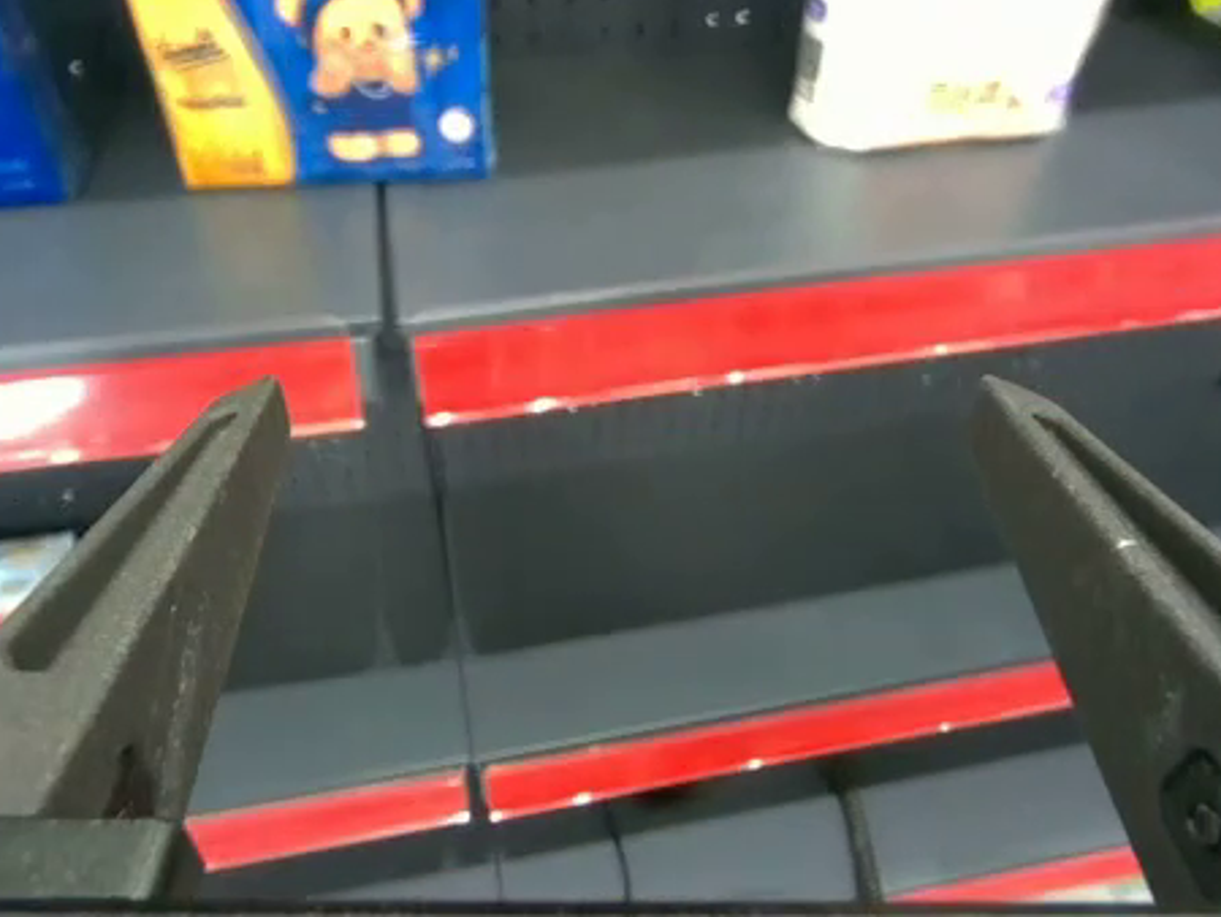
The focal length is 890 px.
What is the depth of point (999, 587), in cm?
78.5
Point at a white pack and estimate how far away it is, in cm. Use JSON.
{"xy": [948, 42], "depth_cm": 46.0}
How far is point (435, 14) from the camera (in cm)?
41.6
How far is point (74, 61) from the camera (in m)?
0.556
